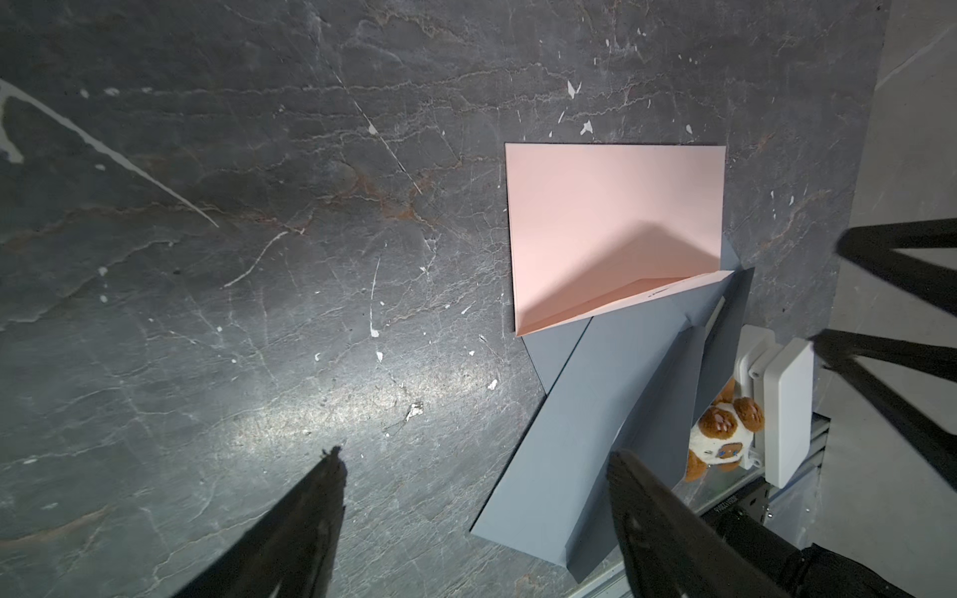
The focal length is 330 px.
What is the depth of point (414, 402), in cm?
19.1
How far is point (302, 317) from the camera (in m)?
0.157
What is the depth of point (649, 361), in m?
0.287
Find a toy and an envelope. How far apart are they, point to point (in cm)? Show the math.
Toy: at (722, 432), depth ≈ 29.3 cm
Envelope: at (629, 331), depth ≈ 26.9 cm
Difference in the image plane ≈ 12.7 cm
Depth difference = 29.3 - 26.9 = 2.4 cm
Total distance = √(difference in the image plane² + depth difference²) = √(12.7² + 2.4²) = 12.9 cm
